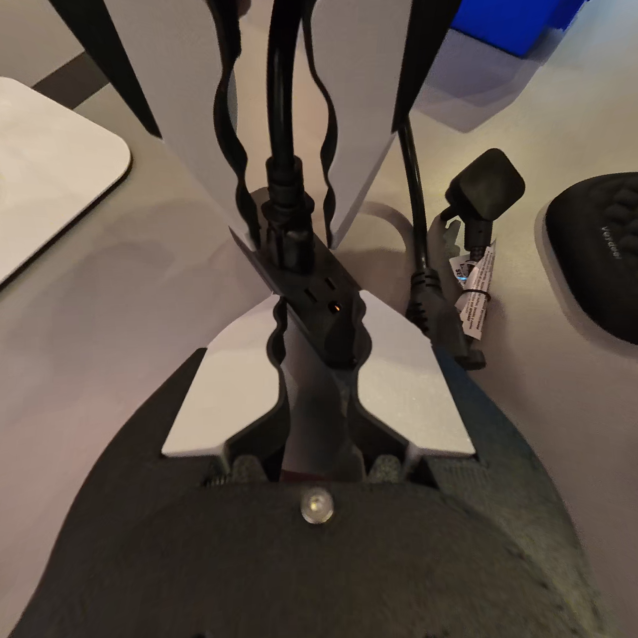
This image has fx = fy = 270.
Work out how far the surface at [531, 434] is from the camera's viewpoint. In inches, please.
5.9 inches
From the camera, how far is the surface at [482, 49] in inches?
10.2 inches
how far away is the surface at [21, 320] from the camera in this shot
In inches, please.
6.3 inches
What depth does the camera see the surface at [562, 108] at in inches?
9.3 inches
